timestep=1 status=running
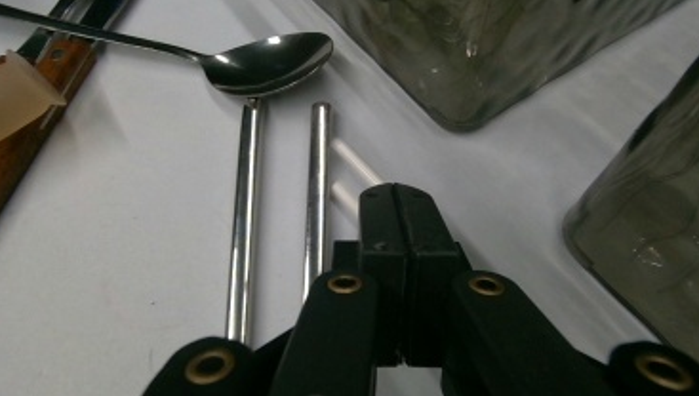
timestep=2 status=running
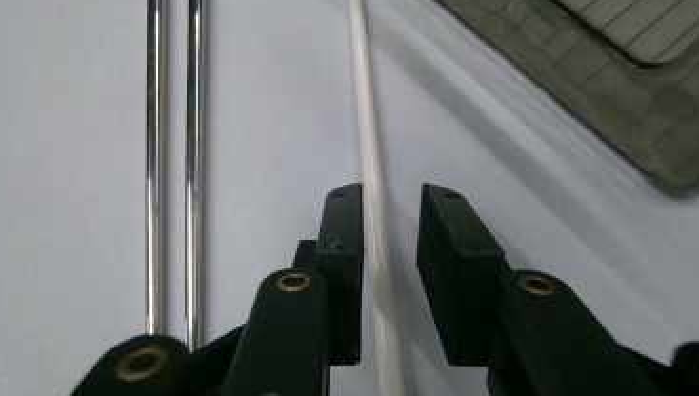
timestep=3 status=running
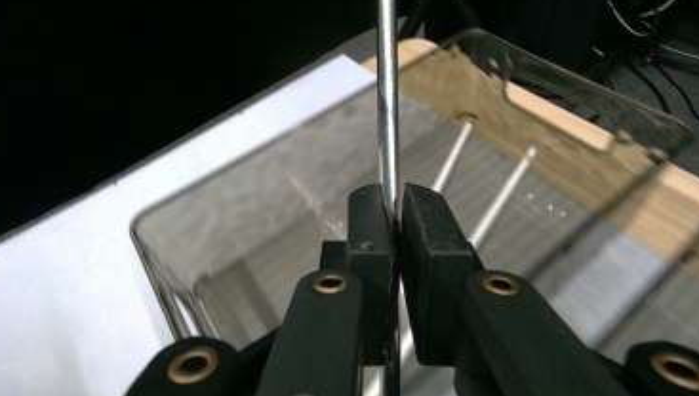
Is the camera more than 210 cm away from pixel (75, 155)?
no

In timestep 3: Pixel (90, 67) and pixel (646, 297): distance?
105.8 cm or so.

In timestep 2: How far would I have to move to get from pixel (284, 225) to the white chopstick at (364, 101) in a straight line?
roughly 5.1 cm

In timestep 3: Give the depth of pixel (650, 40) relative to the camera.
That's 120.9 cm.

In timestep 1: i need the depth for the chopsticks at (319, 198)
It's roughly 12.6 cm from the lens.

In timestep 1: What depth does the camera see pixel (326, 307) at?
I'd estimate 6.3 cm.

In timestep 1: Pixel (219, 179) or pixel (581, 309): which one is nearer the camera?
Pixel (581, 309) is closest.

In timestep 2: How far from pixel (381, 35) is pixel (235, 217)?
The distance is about 8.6 cm.

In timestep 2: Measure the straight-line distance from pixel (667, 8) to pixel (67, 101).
It's about 22.4 cm.

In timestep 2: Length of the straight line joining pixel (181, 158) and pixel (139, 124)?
Around 2.2 cm.

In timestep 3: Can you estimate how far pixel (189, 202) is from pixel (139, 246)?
Looks like 3.8 cm.

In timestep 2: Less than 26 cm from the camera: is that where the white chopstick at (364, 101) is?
yes

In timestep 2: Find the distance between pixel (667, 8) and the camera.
The camera is 14.9 cm from pixel (667, 8).

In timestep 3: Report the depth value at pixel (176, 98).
About 108.9 cm.

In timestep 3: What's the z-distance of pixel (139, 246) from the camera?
It's about 20.8 cm away.

